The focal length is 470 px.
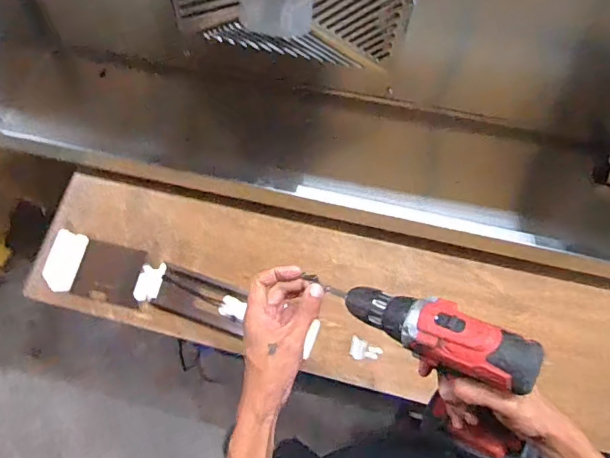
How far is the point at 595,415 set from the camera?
73.3 centimetres

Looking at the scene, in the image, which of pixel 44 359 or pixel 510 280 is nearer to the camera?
pixel 510 280

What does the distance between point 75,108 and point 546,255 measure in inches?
36.11

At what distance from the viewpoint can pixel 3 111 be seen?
78.0cm

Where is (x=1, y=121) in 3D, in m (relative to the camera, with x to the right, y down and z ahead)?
(-0.508, -0.179, 0.774)

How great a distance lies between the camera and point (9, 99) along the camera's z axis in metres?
0.81

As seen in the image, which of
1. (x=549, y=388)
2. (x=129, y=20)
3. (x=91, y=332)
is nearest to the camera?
(x=549, y=388)

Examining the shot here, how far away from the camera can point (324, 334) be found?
2.537 ft

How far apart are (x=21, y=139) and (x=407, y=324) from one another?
0.71 m

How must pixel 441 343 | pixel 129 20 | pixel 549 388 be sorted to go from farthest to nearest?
pixel 129 20 → pixel 549 388 → pixel 441 343

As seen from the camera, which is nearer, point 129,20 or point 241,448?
point 241,448

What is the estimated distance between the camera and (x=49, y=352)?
140.6cm

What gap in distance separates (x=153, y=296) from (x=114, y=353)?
0.69 m

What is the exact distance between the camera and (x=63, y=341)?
54.58 inches

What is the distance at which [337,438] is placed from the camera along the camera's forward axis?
1.36 meters

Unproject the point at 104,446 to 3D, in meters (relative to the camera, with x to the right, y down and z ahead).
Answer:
(-0.585, 0.631, 1.356)

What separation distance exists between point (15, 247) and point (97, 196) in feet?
2.75

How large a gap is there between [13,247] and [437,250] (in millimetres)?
1310

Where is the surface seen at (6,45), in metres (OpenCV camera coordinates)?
(-0.506, -0.311, 0.785)

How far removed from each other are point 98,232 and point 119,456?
0.86 metres

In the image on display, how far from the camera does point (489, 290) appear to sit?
0.78m

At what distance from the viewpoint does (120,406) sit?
4.475 ft

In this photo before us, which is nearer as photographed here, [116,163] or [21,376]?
[116,163]
